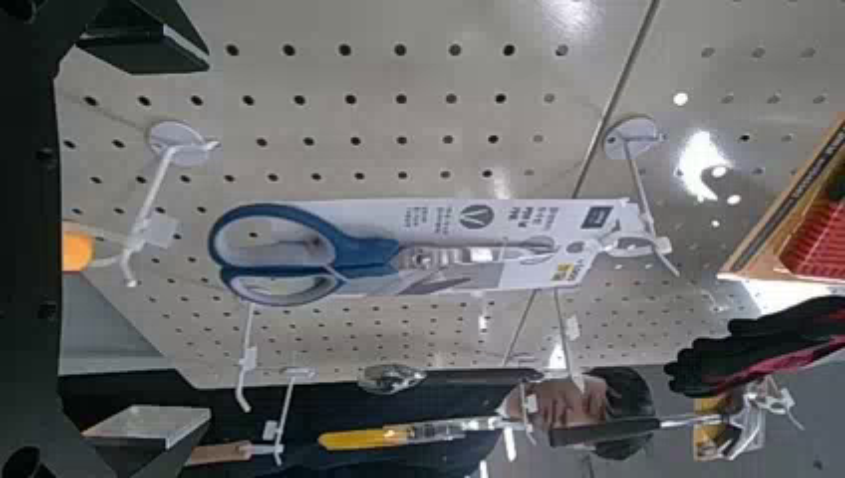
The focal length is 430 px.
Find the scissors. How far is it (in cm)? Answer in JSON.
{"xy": [285, 273], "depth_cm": 21.2}
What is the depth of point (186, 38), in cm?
11.5
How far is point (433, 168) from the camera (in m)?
0.292
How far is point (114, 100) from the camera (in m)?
0.241
